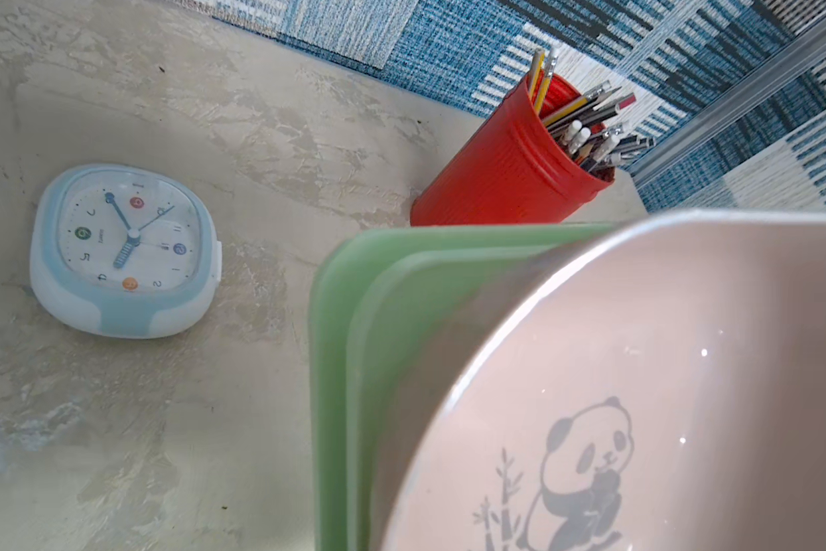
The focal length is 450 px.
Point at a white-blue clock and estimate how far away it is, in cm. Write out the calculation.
Position in the image: (127, 249)
Opposite edges: (113, 337), (140, 170)
Size in the image = √((140 - 113)² + (337 - 170)²) = 169 px
Actual size ≈ 10.0 cm
Distance = focal length × actual size / size in the image = 450 × 10.0 / 169 = 26.6 cm
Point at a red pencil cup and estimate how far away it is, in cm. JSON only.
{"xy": [512, 180], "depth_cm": 35.3}
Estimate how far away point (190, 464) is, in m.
0.259
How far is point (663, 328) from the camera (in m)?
0.121
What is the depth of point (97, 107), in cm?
32.2
